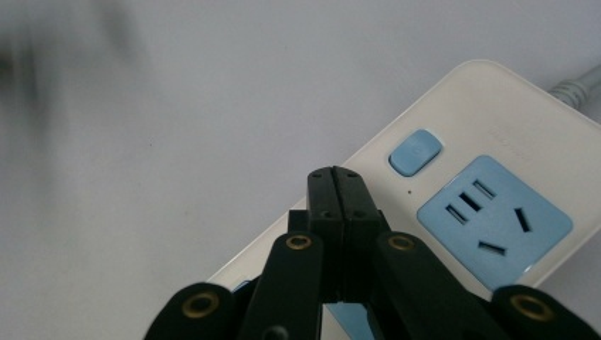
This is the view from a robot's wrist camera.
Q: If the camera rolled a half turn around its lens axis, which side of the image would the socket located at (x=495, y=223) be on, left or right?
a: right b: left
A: b
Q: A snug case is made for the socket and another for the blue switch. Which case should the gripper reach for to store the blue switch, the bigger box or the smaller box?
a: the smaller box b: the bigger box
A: a
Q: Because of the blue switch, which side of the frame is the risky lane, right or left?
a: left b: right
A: b
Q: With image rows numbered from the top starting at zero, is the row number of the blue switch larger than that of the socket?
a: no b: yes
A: a
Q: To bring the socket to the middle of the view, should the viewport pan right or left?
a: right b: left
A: a
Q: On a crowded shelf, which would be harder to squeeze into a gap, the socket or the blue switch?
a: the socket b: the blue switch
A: a
